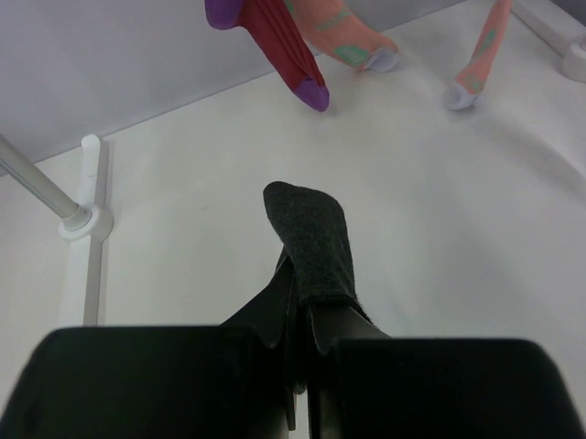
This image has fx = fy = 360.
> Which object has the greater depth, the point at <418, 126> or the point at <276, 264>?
point at <418, 126>
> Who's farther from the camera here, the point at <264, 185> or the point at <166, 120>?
point at <166, 120>
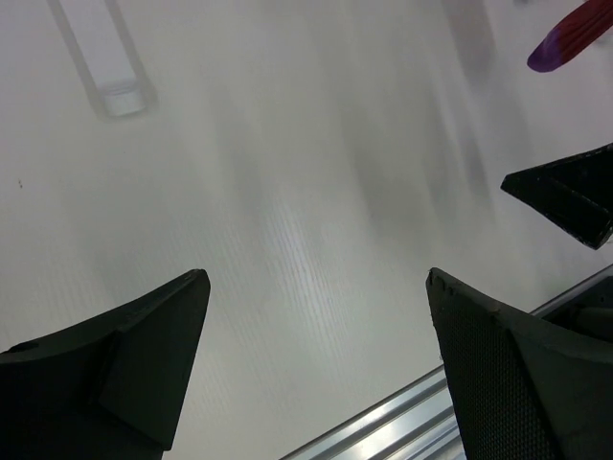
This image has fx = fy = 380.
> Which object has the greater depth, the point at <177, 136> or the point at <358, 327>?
point at <358, 327>
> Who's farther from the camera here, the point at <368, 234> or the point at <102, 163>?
point at <368, 234>
